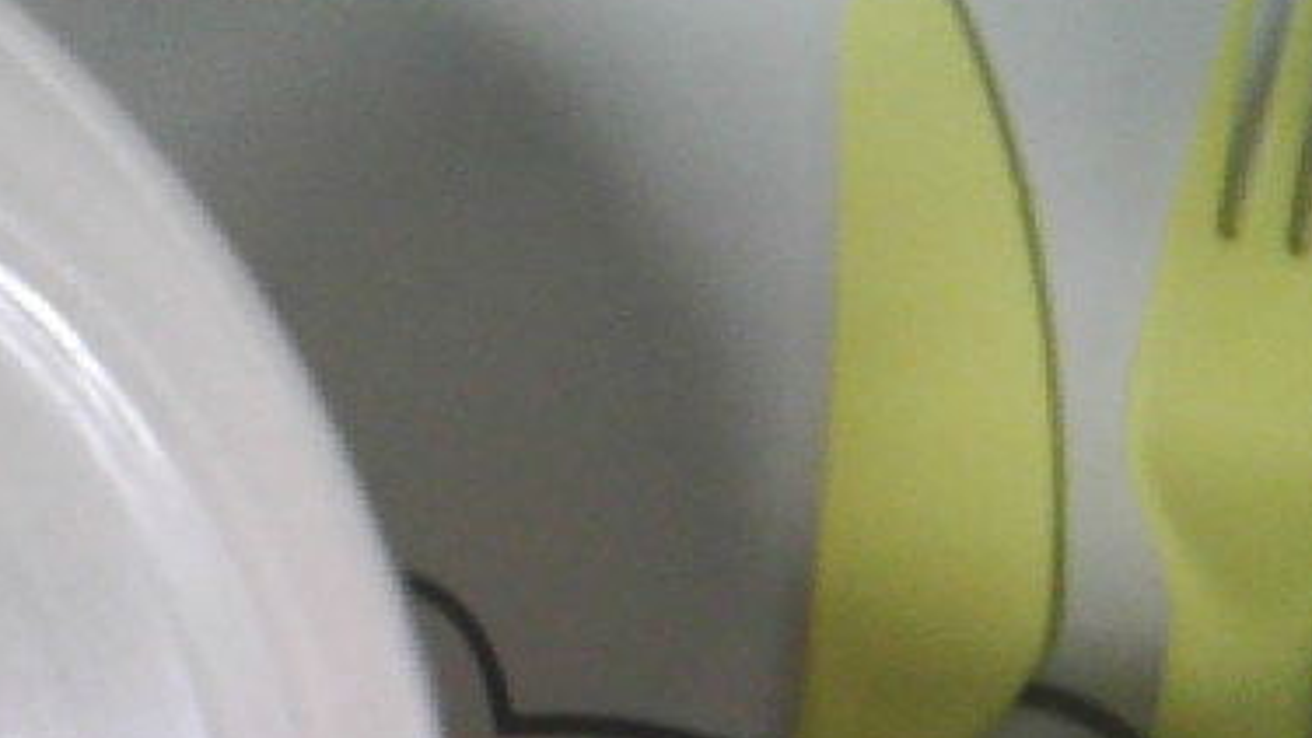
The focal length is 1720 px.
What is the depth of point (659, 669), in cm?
17.8
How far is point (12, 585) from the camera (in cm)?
15.6
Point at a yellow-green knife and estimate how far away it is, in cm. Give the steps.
Location: (939, 512)
Opposite edges: (814, 619), (1047, 638)
Apparent size = sqrt((1047 - 814)^2 + (638 - 619)^2) = 234 px
Physical size ≈ 2.2 cm
Depth = focal length * physical size / apparent size = 1720 * 2.2 / 234 = 16.2 cm
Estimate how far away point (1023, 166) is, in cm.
17.0
